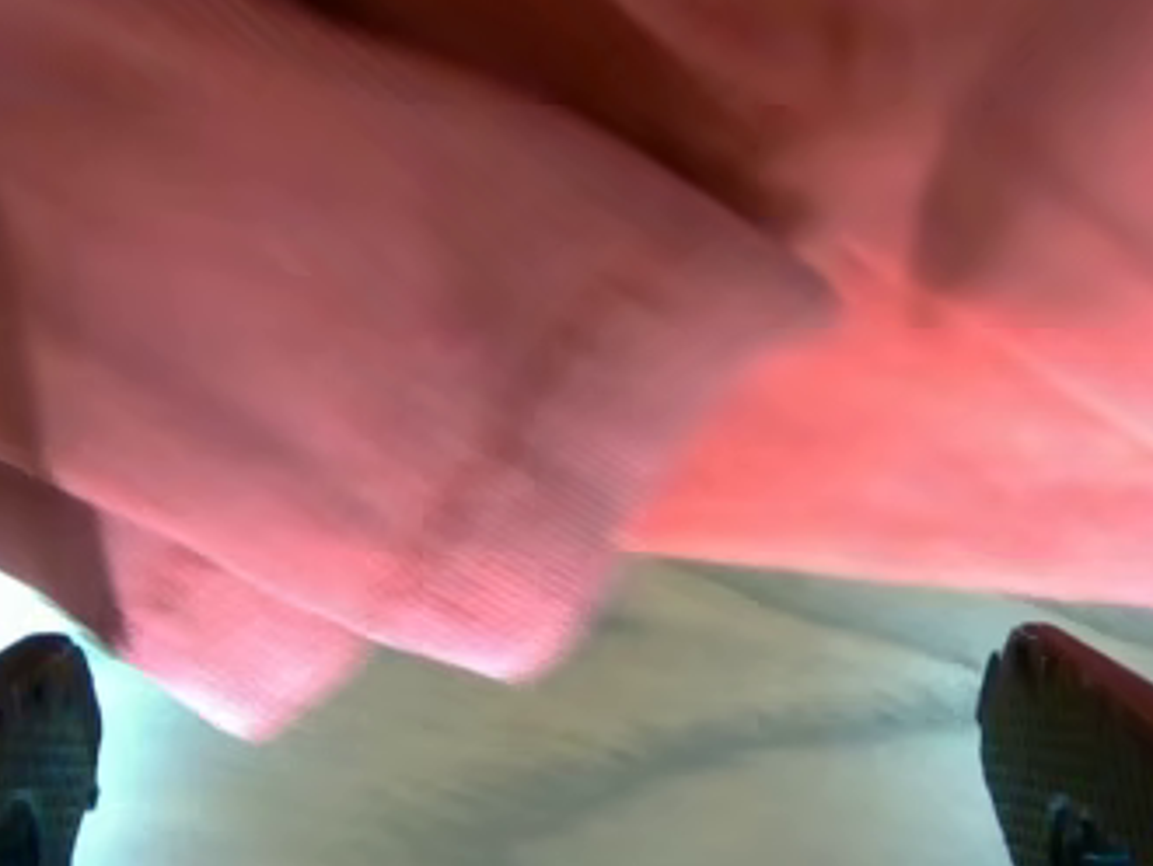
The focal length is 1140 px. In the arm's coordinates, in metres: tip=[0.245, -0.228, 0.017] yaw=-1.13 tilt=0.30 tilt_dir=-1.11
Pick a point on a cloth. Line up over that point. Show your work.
Cloth: pixel (312, 141)
Going straight down, the gripper lands at: (504, 617)
Error right in the picture ~ -0.013 m
Error up in the picture ~ 0.044 m
Picture right, in the arm's axes = (cos(yaw), sin(yaw)) = (cos(-1.13), sin(-1.13)) = (0.427, -0.904)
Picture up, in the arm's axes = (-sin(yaw), cos(yaw)) = (0.904, 0.427)
Move = error right * picture right + error up * picture up = -0.013 * (0.427, -0.904) + 0.044 * (0.904, 0.427) = (0.034, 0.031) m
Goal = tip + move = (0.245, -0.228) + (0.034, 0.031) = (0.279, -0.197) m
Length of the move = sqrt(0.034**2 + 0.031**2) = 0.046 m
Lined up before the move (within 0.02 m)? 0.046 >= 0.02, so no
